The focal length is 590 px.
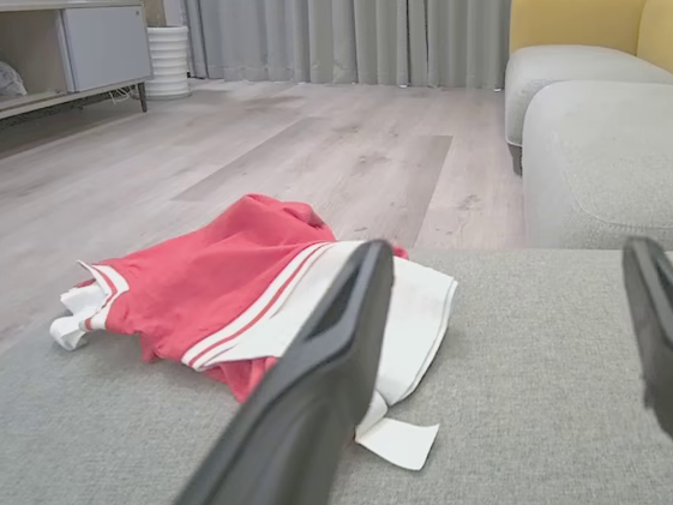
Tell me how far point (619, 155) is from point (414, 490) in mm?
685

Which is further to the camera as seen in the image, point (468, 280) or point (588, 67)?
point (588, 67)

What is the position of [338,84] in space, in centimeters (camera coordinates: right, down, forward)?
(1.4, -105.6, 376.0)

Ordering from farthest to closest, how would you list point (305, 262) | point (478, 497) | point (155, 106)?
point (155, 106), point (305, 262), point (478, 497)

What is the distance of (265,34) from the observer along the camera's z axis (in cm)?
379.6

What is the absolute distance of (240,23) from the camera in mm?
3803

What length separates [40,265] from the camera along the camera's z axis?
4.826 feet

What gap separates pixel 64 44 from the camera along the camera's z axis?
248.8cm

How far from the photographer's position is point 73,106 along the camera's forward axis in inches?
124.51

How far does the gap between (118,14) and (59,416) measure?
8.922ft

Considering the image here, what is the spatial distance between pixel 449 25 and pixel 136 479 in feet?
11.813

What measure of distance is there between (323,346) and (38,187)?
6.908ft

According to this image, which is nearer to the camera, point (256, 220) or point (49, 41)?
point (256, 220)

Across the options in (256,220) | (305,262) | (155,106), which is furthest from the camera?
(155,106)

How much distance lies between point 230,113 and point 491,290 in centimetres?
272.9

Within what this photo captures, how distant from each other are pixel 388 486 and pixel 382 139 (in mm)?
2211

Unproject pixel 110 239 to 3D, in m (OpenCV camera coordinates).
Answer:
(-0.517, -0.036, 1.586)

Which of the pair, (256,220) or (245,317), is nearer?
(245,317)

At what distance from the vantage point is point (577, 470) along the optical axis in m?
0.245

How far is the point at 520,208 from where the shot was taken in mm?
1582

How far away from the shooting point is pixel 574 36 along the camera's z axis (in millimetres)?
2571

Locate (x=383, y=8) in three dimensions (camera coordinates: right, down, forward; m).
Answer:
(0.269, -1.487, 3.552)

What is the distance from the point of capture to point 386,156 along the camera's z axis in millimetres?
2150
